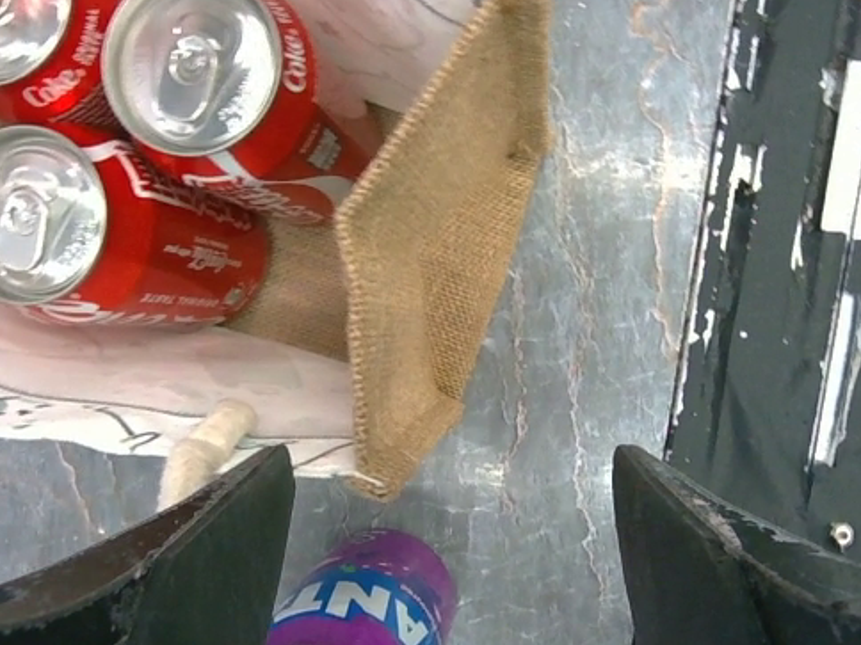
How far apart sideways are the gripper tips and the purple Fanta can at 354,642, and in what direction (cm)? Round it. Left 3 cm
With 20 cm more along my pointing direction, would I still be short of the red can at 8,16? Nope
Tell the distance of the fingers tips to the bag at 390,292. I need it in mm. 56 mm
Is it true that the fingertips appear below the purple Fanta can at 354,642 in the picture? Nope
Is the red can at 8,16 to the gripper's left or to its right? Left
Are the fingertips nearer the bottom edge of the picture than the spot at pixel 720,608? Nope
